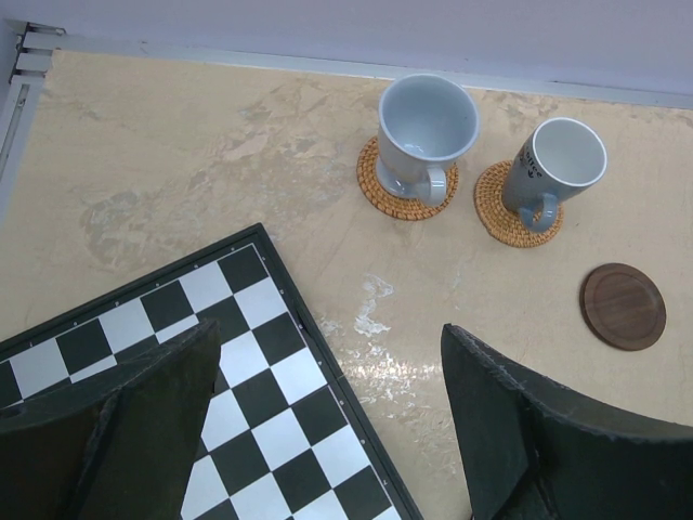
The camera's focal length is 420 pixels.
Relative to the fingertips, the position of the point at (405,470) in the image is lower.
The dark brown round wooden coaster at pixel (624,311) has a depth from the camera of 42 centimeters.
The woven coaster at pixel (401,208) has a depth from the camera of 43 centimeters.
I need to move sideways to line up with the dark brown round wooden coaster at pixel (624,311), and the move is 28 centimeters to the right.
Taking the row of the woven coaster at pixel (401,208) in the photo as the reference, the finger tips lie below it.
